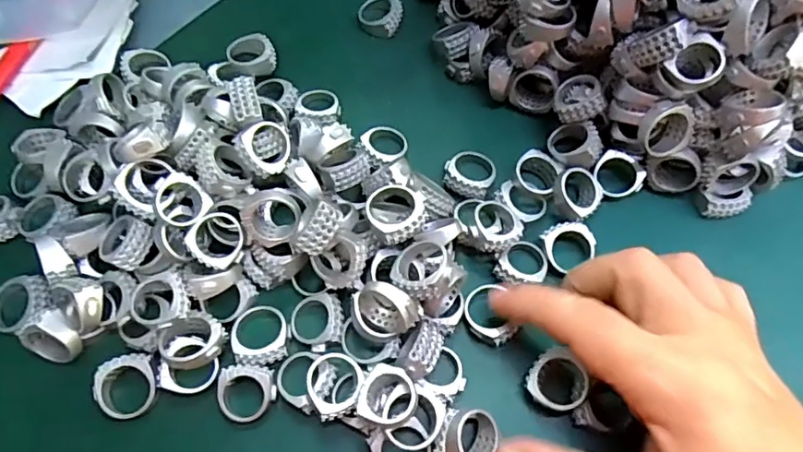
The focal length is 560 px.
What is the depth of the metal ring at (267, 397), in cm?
22.4
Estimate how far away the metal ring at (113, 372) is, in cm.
22.4
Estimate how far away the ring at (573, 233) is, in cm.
25.1
